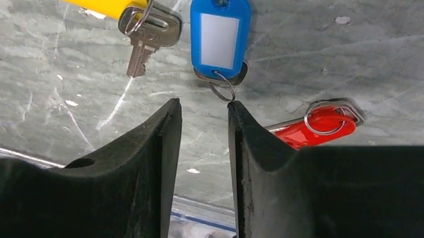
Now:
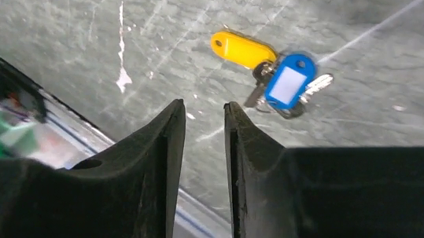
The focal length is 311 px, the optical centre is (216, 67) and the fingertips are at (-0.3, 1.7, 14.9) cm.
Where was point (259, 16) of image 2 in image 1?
out of view
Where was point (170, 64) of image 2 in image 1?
out of view
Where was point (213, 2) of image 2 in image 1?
out of view
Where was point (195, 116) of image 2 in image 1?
[76, 102]
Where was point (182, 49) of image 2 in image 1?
out of view
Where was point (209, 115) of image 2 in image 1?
[91, 96]
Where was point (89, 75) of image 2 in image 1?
out of view
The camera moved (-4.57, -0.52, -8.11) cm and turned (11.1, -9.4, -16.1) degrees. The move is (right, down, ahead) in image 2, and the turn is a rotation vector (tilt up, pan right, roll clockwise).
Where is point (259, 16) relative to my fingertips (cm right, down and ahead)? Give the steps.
Same point in image 1: out of view, so can't triangulate
Depth ≈ 19.5 cm
Right of the camera = (x − centre x) × depth ÷ focal length = (259 − 216) × 19.5 ÷ 311 = 2.7 cm
Down from the camera = (y − centre y) × depth ÷ focal length = (16 − 67) × 19.5 ÷ 311 = -3.2 cm
From the fingertips = (right, down, depth) − fingertips = (2.7, -3.2, 19.5) − (-0.3, 1.7, 14.9) = (3.0, -4.9, 4.6) cm
Between the fingers? no
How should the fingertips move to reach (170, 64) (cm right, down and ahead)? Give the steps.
Same point in image 1: out of view, so can't triangulate
Depth ≈ 26.5 cm
Right of the camera = (x − centre x) × depth ÷ focal length = (170 − 216) × 26.5 ÷ 311 = -3.9 cm
Down from the camera = (y − centre y) × depth ÷ focal length = (64 − 67) × 26.5 ÷ 311 = -0.3 cm
From the fingertips = (right, down, depth) − fingertips = (-3.9, -0.3, 26.5) − (-0.3, 1.7, 14.9) = (-3.6, -2.0, 11.6) cm
Between the fingers? no
